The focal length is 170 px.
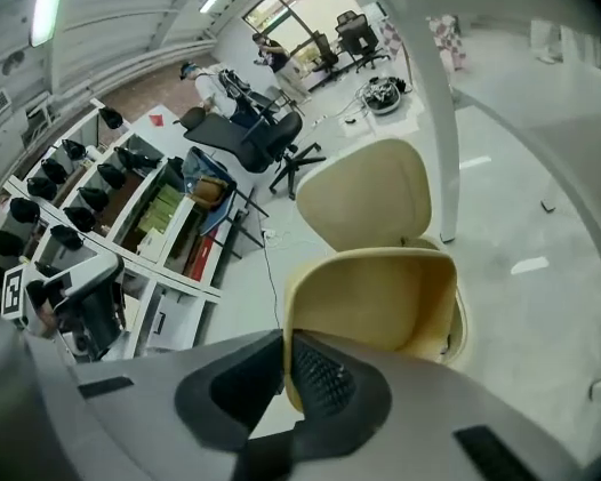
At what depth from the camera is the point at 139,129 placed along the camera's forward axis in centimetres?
106.2

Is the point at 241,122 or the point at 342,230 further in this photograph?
the point at 241,122

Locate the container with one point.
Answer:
[375, 295]

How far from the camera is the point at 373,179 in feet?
0.68

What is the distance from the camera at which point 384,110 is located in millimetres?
1264

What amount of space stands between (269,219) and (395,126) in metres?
1.34

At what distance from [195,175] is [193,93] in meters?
2.56

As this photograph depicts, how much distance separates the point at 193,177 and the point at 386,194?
150.8 centimetres

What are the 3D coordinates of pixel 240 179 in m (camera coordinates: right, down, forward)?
(-0.757, -0.779, 2.063)

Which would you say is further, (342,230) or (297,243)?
(297,243)

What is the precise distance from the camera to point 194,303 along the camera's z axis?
51.64 inches

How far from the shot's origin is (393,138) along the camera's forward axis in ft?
0.55

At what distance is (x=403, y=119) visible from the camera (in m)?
1.13

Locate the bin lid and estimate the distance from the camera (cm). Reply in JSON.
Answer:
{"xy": [363, 194], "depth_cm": 22.8}

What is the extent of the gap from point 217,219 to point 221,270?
2.373ft

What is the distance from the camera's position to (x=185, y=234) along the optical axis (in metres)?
1.92

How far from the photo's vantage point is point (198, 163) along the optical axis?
3.897 ft

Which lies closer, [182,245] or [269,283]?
[269,283]

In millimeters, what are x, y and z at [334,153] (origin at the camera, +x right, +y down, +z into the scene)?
(312, -783, 1468)
